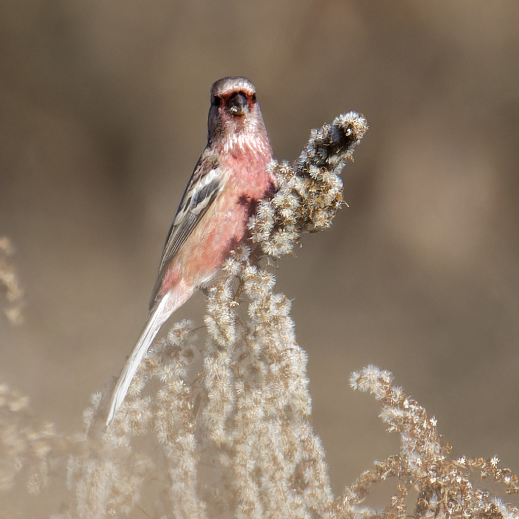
Can u tell how long the pink bird is 0.146 meters
